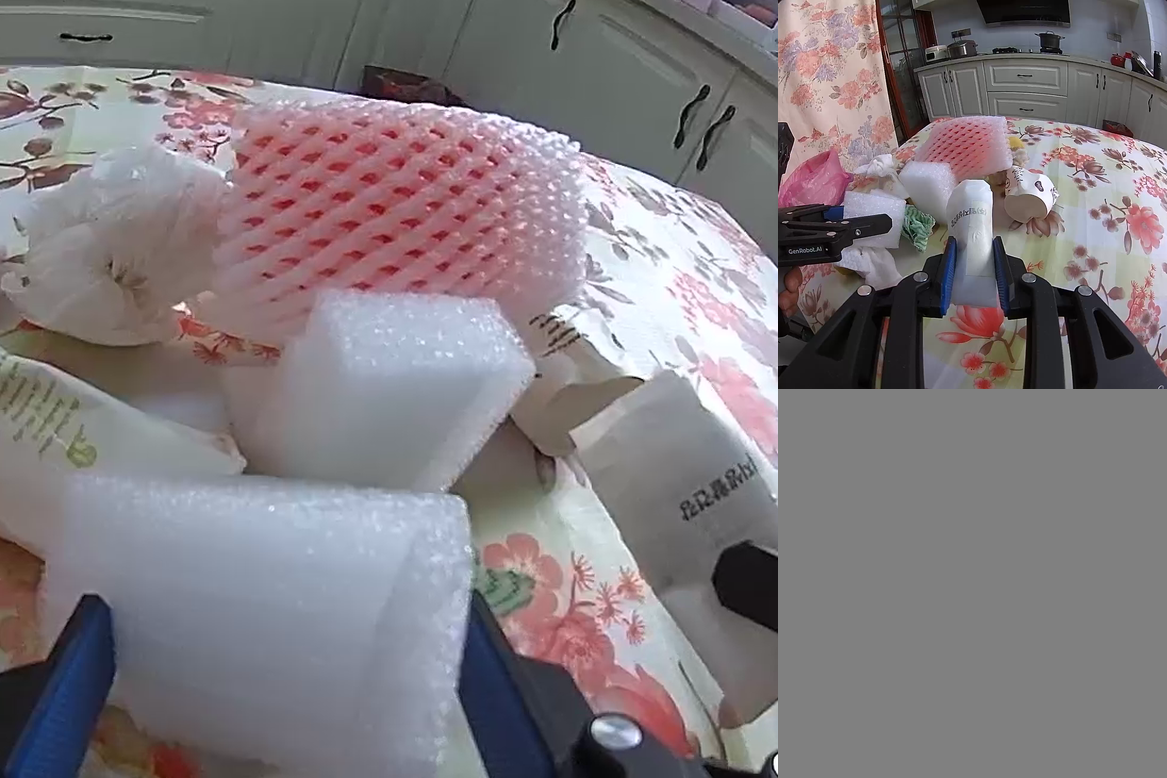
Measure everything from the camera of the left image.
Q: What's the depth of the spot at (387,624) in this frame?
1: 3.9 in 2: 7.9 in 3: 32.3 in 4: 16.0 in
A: 1: 3.9 in
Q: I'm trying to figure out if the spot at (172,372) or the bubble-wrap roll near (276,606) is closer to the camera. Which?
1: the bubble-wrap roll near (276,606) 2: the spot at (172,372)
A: 1: the bubble-wrap roll near (276,606)
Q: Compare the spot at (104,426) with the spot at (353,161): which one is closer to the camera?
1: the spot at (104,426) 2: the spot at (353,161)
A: 1: the spot at (104,426)
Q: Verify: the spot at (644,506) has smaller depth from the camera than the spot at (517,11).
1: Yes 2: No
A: 1: Yes
